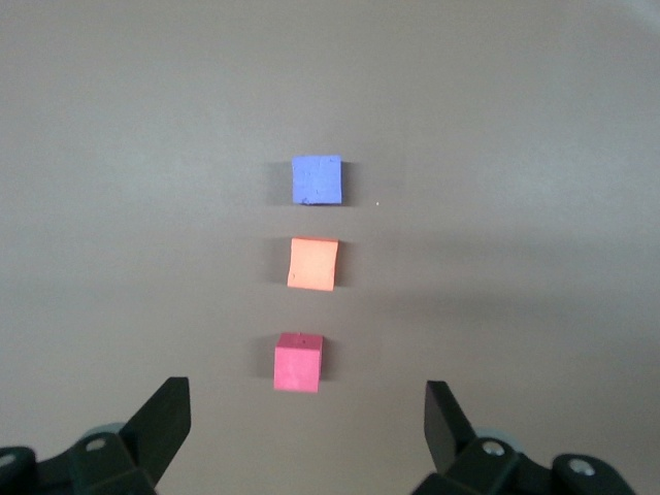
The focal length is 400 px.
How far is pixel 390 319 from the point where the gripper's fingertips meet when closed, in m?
0.43

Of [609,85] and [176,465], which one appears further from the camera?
[176,465]

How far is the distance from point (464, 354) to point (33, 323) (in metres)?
0.64

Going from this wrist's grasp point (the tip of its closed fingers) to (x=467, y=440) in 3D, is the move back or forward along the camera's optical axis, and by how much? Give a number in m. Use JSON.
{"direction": "back", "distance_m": 0.050}

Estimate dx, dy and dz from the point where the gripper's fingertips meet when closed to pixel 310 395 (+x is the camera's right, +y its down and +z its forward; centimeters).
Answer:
(-2.3, 15.2, 43.2)

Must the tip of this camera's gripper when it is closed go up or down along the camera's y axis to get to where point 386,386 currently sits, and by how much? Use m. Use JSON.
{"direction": "down", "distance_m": 0.137}

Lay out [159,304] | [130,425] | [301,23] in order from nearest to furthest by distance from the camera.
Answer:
[130,425] < [301,23] < [159,304]

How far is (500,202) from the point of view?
1.822 feet

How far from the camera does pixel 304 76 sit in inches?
21.29

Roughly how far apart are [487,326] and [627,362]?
0.21 m

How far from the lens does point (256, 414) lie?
601 mm

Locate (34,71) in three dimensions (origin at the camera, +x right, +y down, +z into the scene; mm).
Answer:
(-412, -249, 547)

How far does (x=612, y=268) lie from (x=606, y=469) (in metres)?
0.57

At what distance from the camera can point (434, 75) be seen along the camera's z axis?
537 mm

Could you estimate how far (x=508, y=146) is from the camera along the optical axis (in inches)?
21.49

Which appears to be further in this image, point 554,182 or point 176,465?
point 176,465

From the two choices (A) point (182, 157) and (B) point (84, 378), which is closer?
(A) point (182, 157)

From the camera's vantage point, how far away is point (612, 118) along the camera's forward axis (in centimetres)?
53.8

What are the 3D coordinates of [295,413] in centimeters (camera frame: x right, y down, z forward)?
(-5.7, 24.2, 60.0)

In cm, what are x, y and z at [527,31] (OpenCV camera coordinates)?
(25.9, -29.4, 52.7)

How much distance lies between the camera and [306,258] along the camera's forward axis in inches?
20.31

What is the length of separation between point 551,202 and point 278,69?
1.372 feet

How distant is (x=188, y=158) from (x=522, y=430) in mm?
630

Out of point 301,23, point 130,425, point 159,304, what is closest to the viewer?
point 130,425

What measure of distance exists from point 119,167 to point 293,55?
11.41 inches

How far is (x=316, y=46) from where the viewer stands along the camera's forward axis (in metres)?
0.54

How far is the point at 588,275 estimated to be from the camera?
0.56 metres
